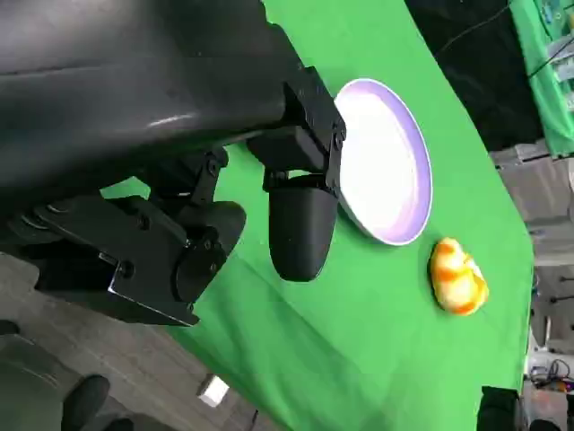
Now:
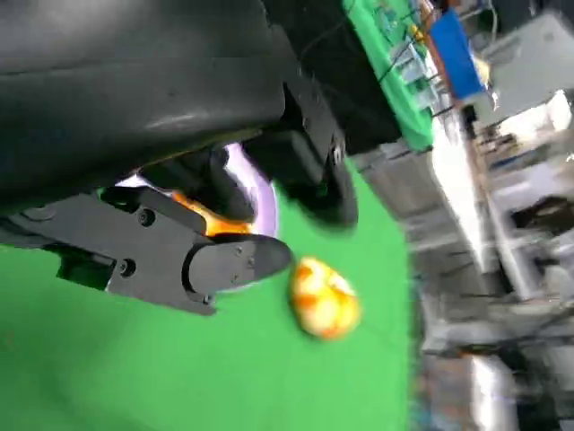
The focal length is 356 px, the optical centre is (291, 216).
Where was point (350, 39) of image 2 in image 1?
[505, 30]
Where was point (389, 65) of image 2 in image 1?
[545, 61]
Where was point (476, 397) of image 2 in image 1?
out of view
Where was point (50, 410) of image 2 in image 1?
[275, 302]
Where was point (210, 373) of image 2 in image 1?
[367, 313]
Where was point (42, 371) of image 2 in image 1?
[272, 273]
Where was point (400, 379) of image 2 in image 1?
[512, 376]
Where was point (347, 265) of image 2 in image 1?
[477, 255]
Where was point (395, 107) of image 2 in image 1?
[541, 106]
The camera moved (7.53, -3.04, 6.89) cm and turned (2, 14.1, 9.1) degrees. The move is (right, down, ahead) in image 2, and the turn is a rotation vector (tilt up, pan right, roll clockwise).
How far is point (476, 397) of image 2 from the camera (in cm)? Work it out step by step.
In image 1: out of view, so can't triangulate
Estimated depth ~ 169.6 cm
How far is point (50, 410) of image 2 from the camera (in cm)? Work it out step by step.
In image 1: (275, 302)
Lens distortion: small
With the camera's turn undone = (275, 302) rotated by (-2, -14.1, -9.1) degrees = (200, 328)
Shift in x = 200 - 50 = 150 px
Pixels from centre = 200 - 291 = -91 px
Depth = (focal length * move right - pixels from centre * move ahead) / shift = (356 * 7.53 - (-91) * 6.89) / 150 = (2680.68 - (-626.99)) / 150 = 3307.67 / 150 = 22.1 cm
